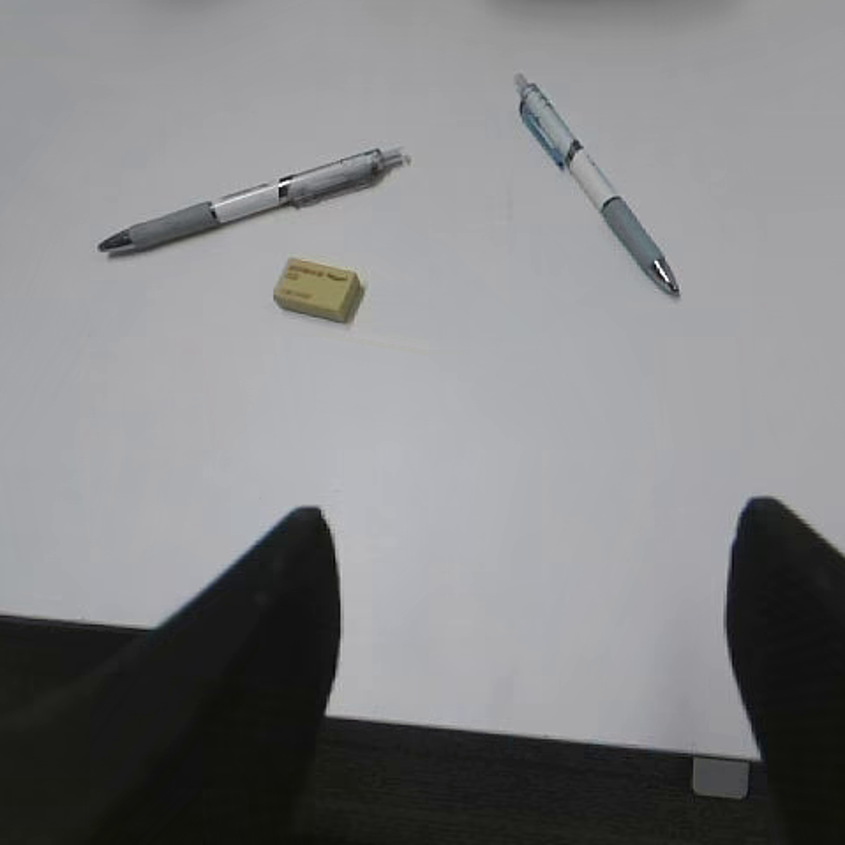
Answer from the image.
The Euclidean distance from the gripper fingertips to the grey pen at pixel column 251, row 196 is 33.6cm.
From the fingertips, the distance to the blue-tipped pen at pixel column 595, row 180 comes to 31.3cm.
